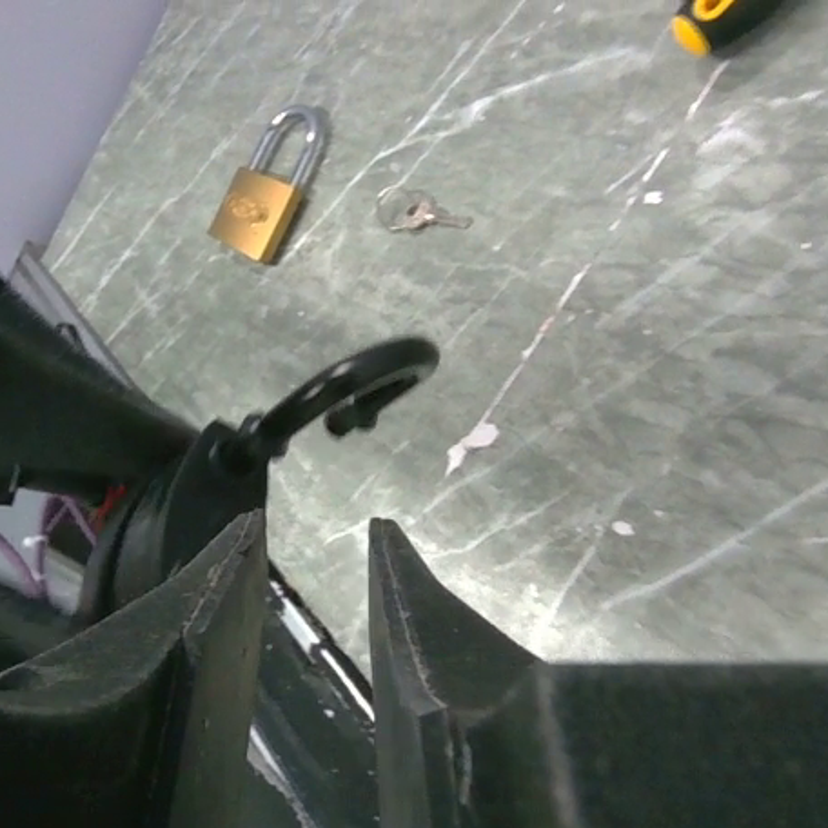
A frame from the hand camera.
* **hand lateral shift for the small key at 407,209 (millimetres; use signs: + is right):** 39
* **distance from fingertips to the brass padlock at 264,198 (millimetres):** 385
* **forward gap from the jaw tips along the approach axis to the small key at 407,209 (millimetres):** 287
